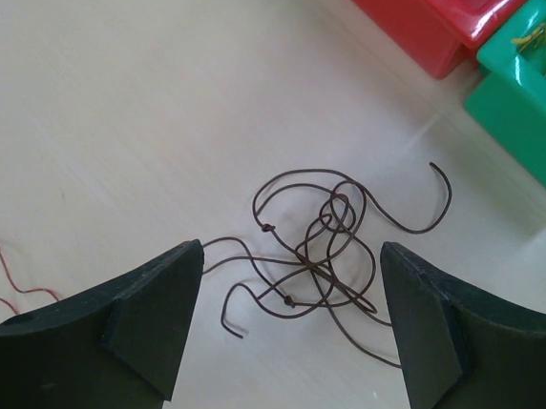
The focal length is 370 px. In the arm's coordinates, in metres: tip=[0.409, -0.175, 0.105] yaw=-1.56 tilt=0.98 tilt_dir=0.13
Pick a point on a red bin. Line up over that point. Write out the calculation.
Red bin: pixel (441, 16)
Going straight down, the gripper lands at: (320, 244)
Gap right in the image ≈ 0.064 m
Gap up in the image ≈ 0.096 m
Image right, in the arm's axes = (cos(yaw), sin(yaw)) = (cos(-1.56), sin(-1.56)) = (0.011, -1.000)
Image up, in the arm's axes = (-sin(yaw), cos(yaw)) = (1.000, 0.011)
Move = gap right × image right + gap up × image up = 0.064 × (0.011, -1.000) + 0.096 × (1.000, 0.011) = (0.097, -0.063) m
Target = tip + move = (0.409, -0.175) + (0.097, -0.063) = (0.506, -0.238) m
Length of the move = √(0.097² + (-0.063)²) = 0.116 m
Lined up before the move (within 0.02 m)? 0.116 ≥ 0.02, so no
